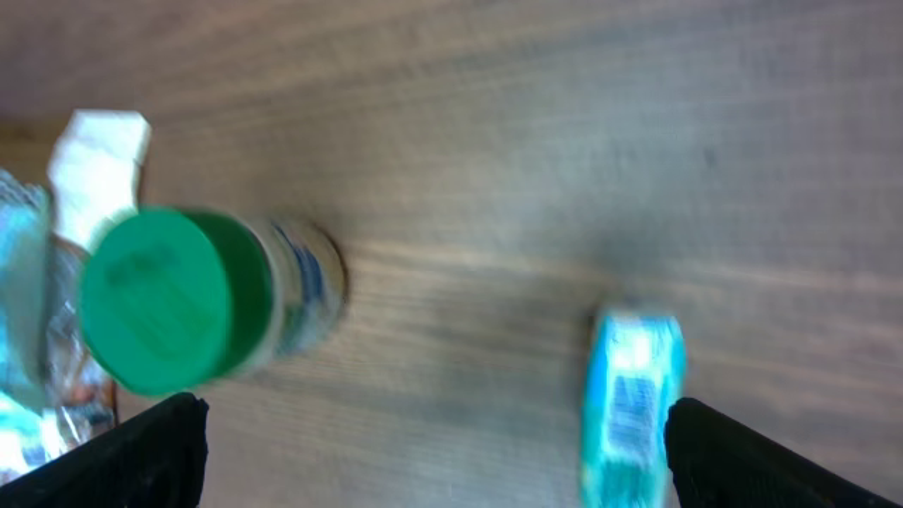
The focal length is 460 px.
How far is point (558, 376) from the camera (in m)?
0.203
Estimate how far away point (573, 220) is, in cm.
20.1
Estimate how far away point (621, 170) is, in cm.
19.6
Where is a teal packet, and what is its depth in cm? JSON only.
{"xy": [638, 357], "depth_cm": 14.5}
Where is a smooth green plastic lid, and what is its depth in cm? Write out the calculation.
Location: (177, 282)
Endpoints: (79, 301), (271, 301)
Apparent size = 271 - 79 = 192 px
Real size ≈ 6.8 cm
Depth = focal length × real size / apparent size = 460 × 6.8 / 192 = 16.3 cm
